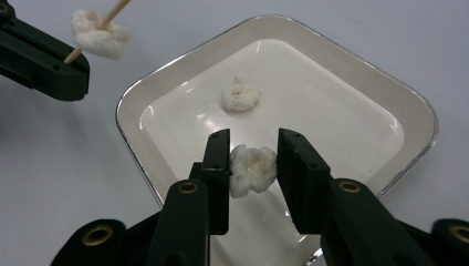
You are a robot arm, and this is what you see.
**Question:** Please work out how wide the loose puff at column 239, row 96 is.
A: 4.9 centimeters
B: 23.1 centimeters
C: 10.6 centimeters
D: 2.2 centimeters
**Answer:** D

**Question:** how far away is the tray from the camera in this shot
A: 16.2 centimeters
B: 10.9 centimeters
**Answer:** A

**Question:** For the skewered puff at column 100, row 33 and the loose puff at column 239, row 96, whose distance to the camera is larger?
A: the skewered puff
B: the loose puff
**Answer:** B

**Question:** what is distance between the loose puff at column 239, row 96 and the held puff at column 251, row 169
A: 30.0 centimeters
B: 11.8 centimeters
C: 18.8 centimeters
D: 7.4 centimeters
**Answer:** D

